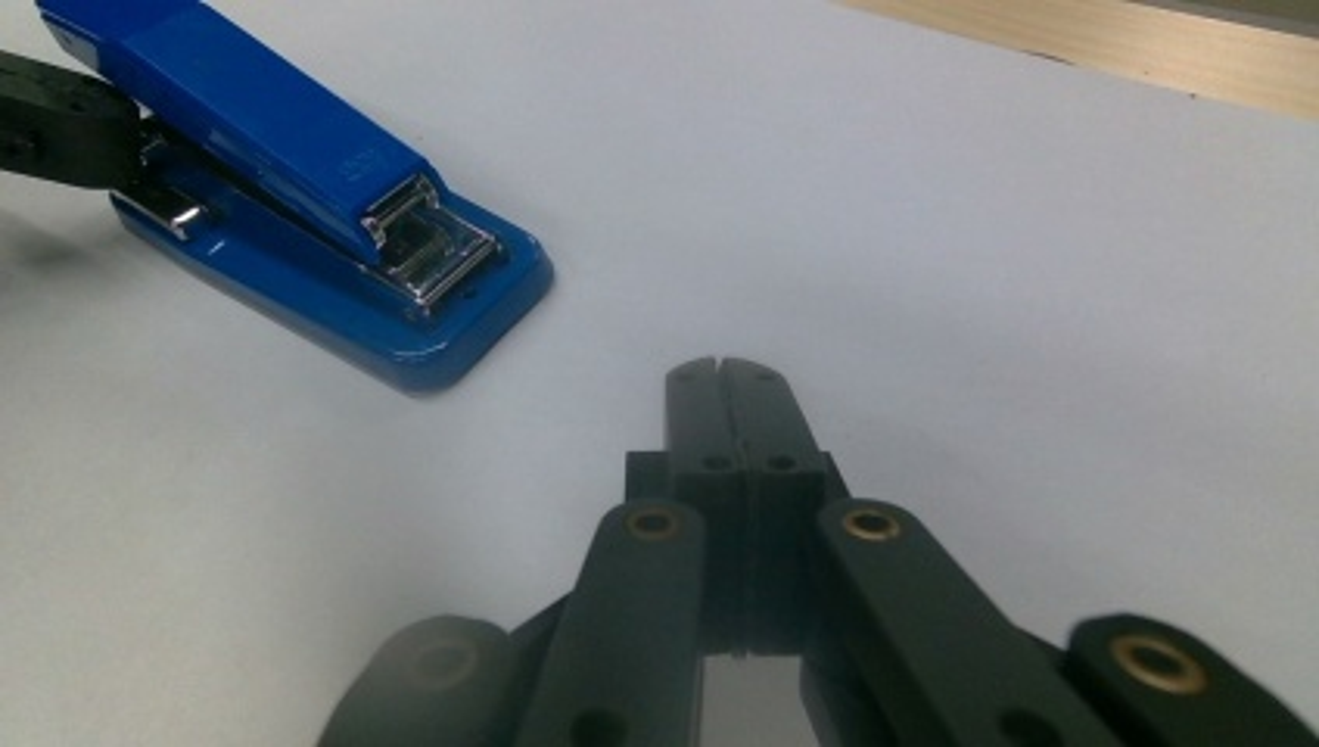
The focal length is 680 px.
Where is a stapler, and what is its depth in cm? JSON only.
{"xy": [269, 185], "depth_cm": 15.2}
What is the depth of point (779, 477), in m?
0.077
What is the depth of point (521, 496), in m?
0.139
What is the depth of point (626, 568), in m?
0.064
